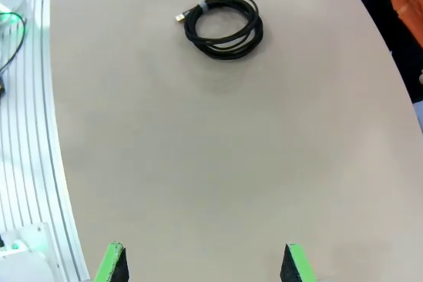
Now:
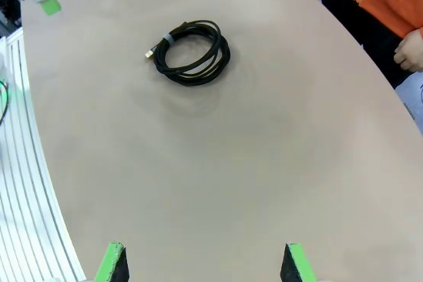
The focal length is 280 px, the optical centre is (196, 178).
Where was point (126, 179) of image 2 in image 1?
[135, 140]
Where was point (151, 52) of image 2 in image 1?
[182, 16]
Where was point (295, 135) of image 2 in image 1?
[310, 133]
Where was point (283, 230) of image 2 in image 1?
[278, 222]
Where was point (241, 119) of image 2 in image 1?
[261, 104]
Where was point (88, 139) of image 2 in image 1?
[103, 92]
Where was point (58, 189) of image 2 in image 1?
[63, 139]
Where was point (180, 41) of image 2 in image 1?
[214, 11]
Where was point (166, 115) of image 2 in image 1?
[186, 84]
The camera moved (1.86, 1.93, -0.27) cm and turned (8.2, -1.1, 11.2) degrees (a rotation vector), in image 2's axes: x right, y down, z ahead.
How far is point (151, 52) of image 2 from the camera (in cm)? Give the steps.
In image 1: (182, 16)
Lens distortion: too large to triangulate
Depth by eye ≈ 44.4 cm
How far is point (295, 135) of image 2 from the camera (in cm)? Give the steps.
In image 1: (310, 133)
Lens distortion: too large to triangulate
Depth by eye ≈ 39.5 cm
